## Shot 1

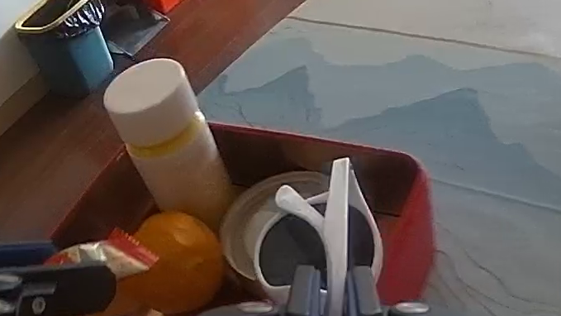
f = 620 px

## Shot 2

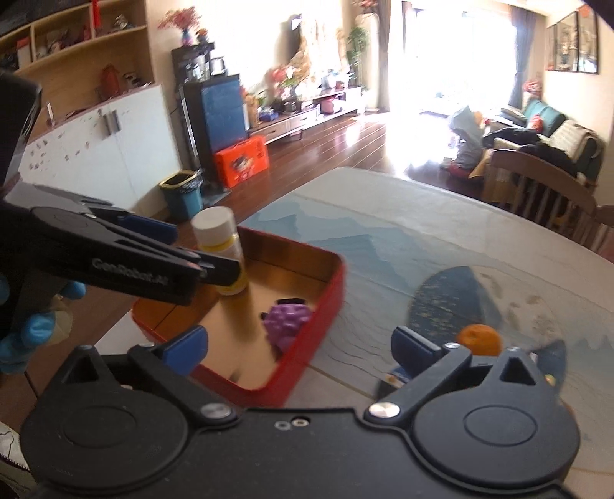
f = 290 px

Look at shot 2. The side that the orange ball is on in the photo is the right.
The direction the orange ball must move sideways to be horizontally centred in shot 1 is right.
